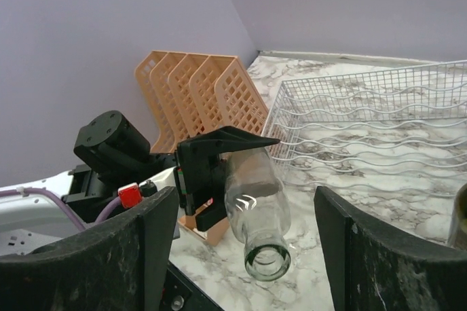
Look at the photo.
Would the hand remain short of the bottle seen at <255, 197> following a 9.8 cm forward move along its axis?
Answer:
no
Give the horizontal offset in the image from the fingertips to the bottle seen at <255, 197>. Tell me briefly.
Answer:
Should be 0.3 cm to the right.
